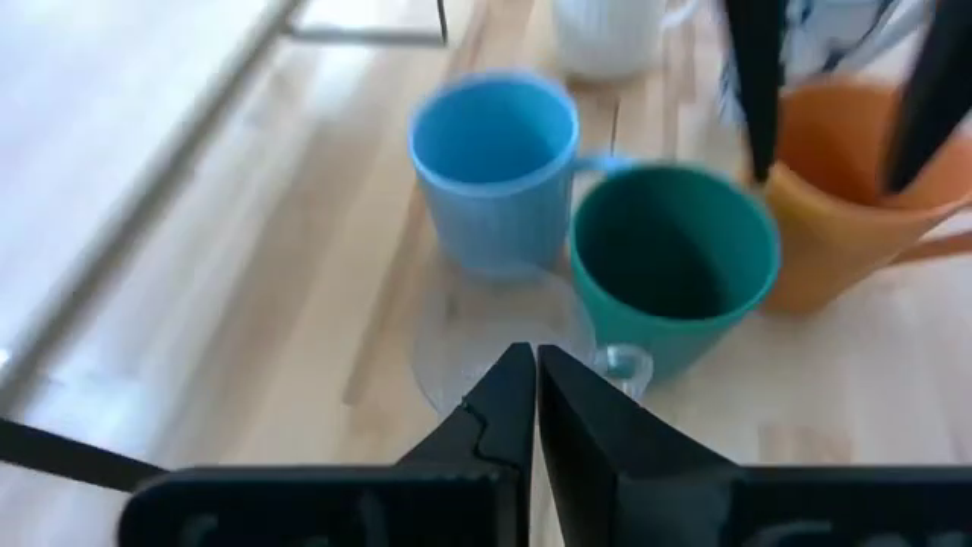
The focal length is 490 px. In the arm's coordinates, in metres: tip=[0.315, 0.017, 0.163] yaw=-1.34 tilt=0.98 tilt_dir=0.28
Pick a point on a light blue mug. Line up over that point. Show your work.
Light blue mug: pixel (494, 169)
Going straight down, the gripper lands at: (535, 514)
Error right in the image ≈ -0.017 m
Error up in the image ≈ 0.213 m
Image right, in the arm's axes = (cos(yaw), sin(yaw)) = (cos(-1.34), sin(-1.34)) = (0.229, -0.973)
Image up, in the arm's axes = (-sin(yaw), cos(yaw)) = (0.973, 0.229)
Move = error right * image right + error up * image up = -0.017 * (0.229, -0.973) + 0.213 * (0.973, 0.229) = (0.203, 0.065) m
Goal = tip + move = (0.315, 0.017) + (0.203, 0.065) = (0.518, 0.082) m
Length of the move = sqrt(0.203^2 + 0.065^2) = 0.213 m
Lined up to begin with (within 0.02 m)? 0.213 >= 0.02, so no
